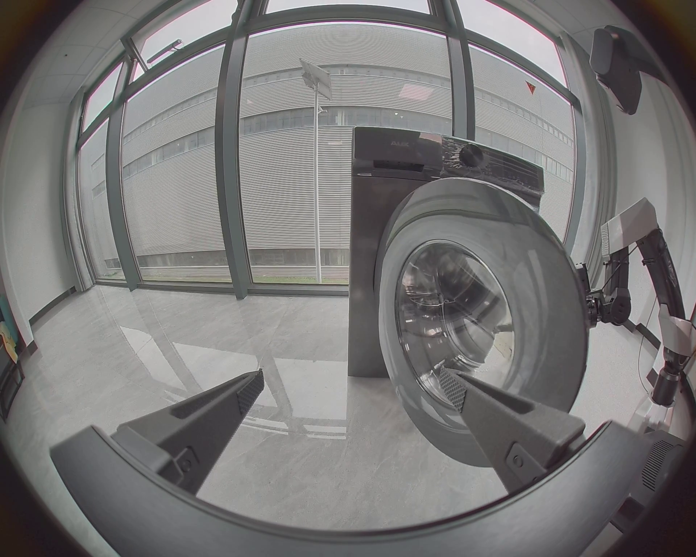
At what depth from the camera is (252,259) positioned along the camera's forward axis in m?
1.302

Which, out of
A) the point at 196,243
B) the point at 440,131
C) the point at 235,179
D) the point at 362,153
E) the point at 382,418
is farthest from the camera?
the point at 196,243

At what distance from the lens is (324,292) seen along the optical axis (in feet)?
4.303

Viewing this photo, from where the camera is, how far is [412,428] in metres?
0.504

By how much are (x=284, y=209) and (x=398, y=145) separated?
95.6 centimetres

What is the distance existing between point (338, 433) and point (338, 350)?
0.385 m

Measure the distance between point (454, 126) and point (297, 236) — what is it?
124.6cm

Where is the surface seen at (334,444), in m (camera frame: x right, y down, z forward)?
(-0.041, 0.511, 0.463)

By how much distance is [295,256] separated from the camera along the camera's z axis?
128.6 cm

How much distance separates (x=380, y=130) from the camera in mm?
361

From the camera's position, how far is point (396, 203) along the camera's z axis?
1.404 ft

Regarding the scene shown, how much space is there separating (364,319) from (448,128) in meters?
1.256

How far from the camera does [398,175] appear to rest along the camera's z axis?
15.73 inches

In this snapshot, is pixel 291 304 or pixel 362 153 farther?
pixel 291 304

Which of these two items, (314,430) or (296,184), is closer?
(314,430)

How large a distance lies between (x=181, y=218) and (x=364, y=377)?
167.7cm

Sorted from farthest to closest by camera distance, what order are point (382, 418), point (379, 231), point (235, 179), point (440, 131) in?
1. point (235, 179)
2. point (440, 131)
3. point (382, 418)
4. point (379, 231)

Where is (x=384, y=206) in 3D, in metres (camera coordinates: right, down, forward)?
(0.089, -0.174, 0.433)

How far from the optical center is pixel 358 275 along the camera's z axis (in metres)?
0.513

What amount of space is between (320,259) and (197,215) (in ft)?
3.292

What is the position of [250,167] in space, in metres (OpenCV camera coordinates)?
(-0.629, -0.720, 1.037)

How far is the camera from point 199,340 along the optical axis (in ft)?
2.744

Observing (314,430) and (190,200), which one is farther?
(190,200)
